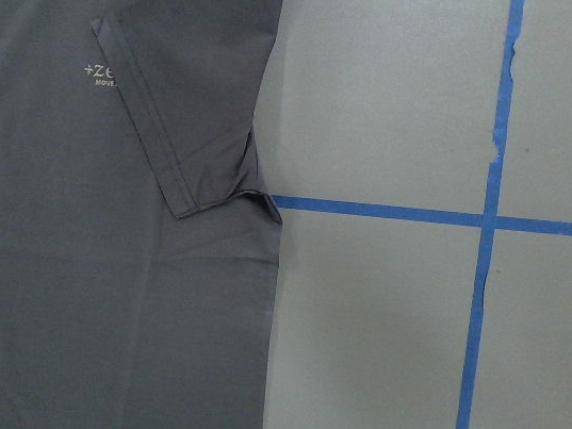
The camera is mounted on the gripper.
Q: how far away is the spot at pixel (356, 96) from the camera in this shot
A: Around 38.6 centimeters.
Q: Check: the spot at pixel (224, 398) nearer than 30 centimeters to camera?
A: Nope.
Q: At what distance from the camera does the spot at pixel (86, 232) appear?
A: Estimated at 40.7 centimeters.
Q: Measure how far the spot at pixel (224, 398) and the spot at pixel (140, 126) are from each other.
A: Estimated: 23.6 centimeters.
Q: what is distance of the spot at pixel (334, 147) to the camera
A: The spot at pixel (334, 147) sits about 39.0 centimeters away.
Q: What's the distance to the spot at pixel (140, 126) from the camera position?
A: 39.6 centimeters, roughly.
